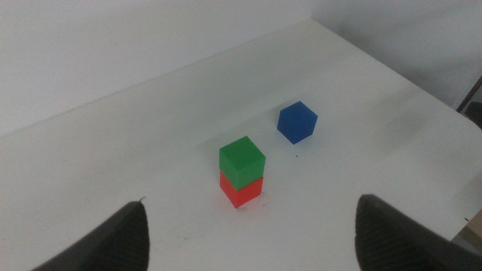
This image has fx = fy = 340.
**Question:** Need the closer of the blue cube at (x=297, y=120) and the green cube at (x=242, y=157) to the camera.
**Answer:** The green cube.

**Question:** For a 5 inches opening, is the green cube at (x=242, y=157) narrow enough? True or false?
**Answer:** true

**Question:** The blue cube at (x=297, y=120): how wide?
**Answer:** I'd estimate 2.8 inches.

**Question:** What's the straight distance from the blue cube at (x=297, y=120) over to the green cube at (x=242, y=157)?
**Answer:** It's about 6.5 inches.

